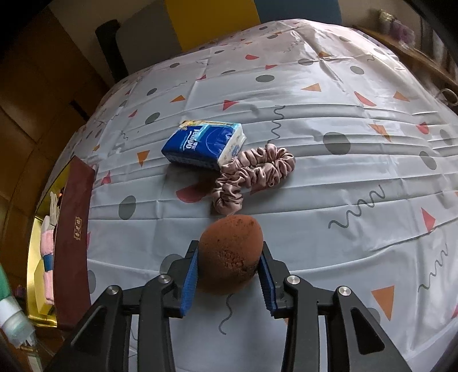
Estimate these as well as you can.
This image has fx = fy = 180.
To get to the brown sponge at (230, 255), does the scrunchie at (252, 174) need to travel up or down in the frame?
Answer: down
Hey, in this wrist-cam shot, is the blue tissue pack at (200, 146) down or up from the brown sponge at (230, 255)?
Answer: up
Is the scrunchie at (252, 174) more than 60 mm in width? Return a boolean.
Answer: false
Seen from the camera, does the brown sponge at (230, 255) appear farther or closer than the blue tissue pack at (200, 146)?
Answer: closer
Is the brown sponge at (230, 255) narrower than a width of 20 mm? Return a boolean.
Answer: false
